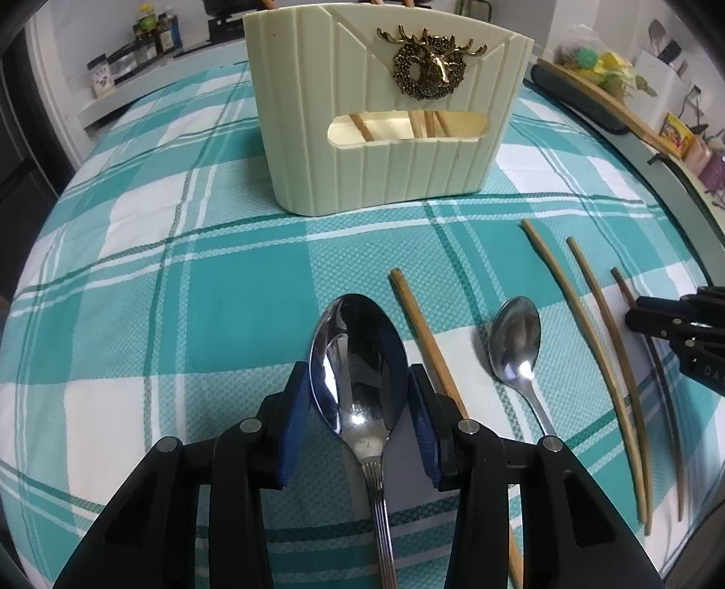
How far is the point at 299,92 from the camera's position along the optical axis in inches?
4.00

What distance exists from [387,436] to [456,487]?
39mm

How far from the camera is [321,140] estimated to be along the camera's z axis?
12.7 cm

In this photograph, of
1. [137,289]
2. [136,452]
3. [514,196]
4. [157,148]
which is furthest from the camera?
[157,148]

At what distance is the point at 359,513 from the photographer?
0.302ft

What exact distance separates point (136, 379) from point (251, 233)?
10.9 centimetres

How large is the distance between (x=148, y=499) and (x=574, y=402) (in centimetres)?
18.1

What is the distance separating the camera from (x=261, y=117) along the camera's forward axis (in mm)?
122

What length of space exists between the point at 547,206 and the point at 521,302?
0.133 metres

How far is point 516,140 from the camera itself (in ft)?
0.827

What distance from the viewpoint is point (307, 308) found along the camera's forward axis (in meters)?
0.139

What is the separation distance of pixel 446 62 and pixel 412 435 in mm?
166

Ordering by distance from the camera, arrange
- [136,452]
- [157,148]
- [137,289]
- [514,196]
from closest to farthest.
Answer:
[136,452] → [137,289] → [514,196] → [157,148]

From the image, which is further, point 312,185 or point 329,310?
point 312,185

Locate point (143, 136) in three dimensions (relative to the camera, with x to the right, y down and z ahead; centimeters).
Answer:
(-29.3, -21.5, 25.9)

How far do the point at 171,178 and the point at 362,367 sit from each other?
23.1cm

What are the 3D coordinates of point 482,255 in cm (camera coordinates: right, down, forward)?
(7.1, -2.3, 16.1)

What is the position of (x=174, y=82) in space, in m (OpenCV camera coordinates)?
(-0.383, -0.439, 0.375)

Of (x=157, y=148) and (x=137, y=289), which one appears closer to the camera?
(x=137, y=289)

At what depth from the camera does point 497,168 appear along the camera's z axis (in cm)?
21.5

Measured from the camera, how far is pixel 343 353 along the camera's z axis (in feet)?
0.342

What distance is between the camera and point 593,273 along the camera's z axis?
161 mm
